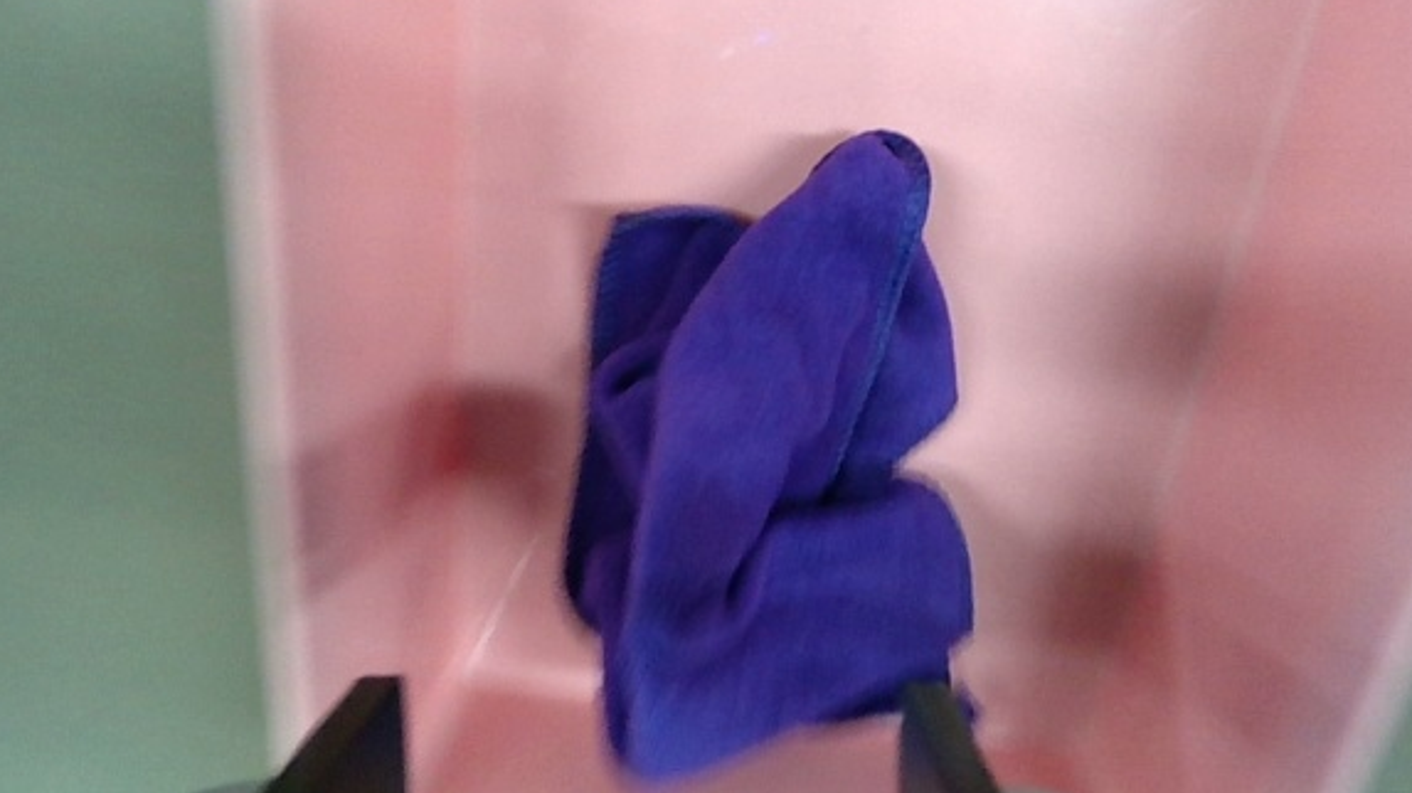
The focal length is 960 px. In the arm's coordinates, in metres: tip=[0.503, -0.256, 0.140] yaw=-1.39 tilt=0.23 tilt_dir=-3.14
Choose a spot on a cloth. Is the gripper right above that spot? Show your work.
Cloth: at (772, 486)
Going straight down, the gripper lands at: (689, 517)
Gap right in the image ≈ 0.019 m
Gap up in the image ≈ 0.000 m
Image right, in the arm's axes = (cos(yaw), sin(yaw)) = (cos(-1.39), sin(-1.39)) = (0.180, -0.984)
Image up, in the arm's axes = (-sin(yaw), cos(yaw)) = (0.984, 0.180)
Move = gap right × image right + gap up × image up = 0.019 × (0.180, -0.984) + 0.000 × (0.984, 0.180) = (0.003, -0.019) m
Target = tip + move = (0.503, -0.256) + (0.003, -0.019) = (0.506, -0.275) m
Distance to move = √(0.003² + (-0.019)²) = 0.019 m
Lined up (within 0.02 m)? 0.019 < 0.02, so yes
